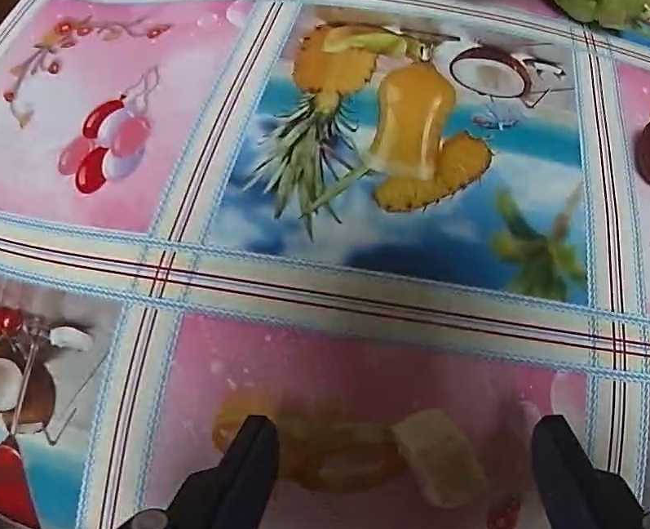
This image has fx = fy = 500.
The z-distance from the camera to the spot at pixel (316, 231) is 0.157 m.
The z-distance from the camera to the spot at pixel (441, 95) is 0.180 m.
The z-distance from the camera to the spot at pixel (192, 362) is 0.142 m.
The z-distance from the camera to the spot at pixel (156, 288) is 0.153 m.
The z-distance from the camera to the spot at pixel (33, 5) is 0.214 m.
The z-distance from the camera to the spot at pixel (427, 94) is 0.180 m.
